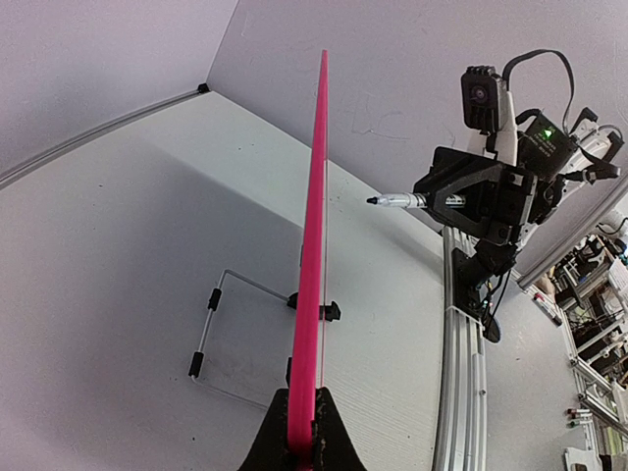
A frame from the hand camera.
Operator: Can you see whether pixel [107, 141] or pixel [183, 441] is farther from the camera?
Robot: pixel [107, 141]
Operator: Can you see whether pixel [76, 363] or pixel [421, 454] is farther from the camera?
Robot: pixel [421, 454]
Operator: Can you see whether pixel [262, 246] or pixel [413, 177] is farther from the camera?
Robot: pixel [413, 177]
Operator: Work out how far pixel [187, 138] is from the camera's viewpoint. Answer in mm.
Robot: 609
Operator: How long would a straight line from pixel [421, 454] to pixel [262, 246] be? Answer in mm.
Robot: 380
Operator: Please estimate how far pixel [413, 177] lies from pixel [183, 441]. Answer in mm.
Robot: 732
